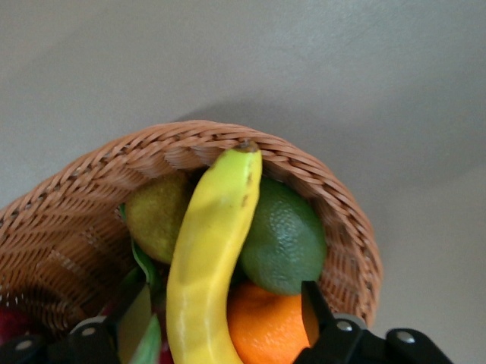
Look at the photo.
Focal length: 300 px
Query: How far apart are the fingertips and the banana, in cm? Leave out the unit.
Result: 2.0
